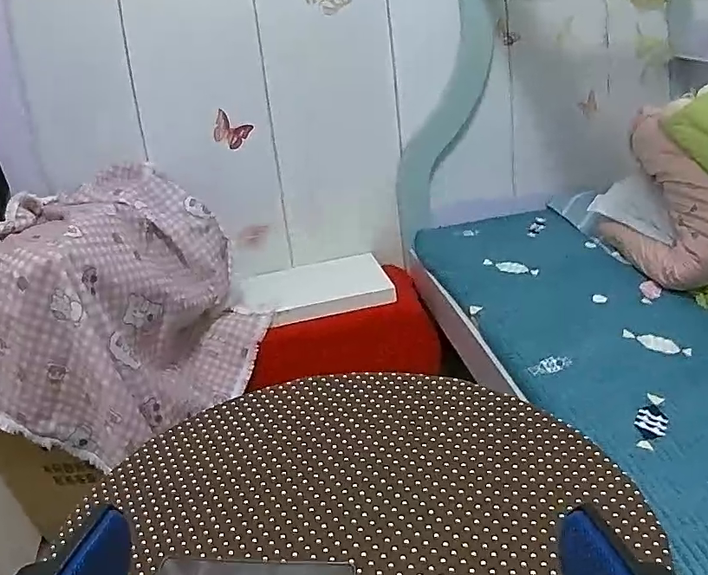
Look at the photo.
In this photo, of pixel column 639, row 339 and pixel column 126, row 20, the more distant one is pixel column 126, row 20.
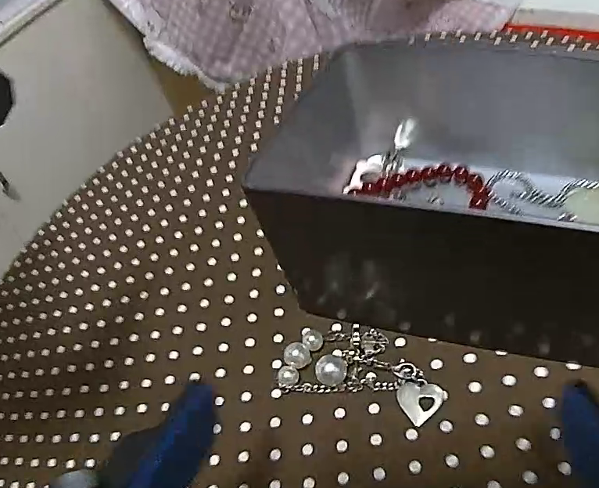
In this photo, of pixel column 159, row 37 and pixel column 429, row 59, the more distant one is pixel column 159, row 37.
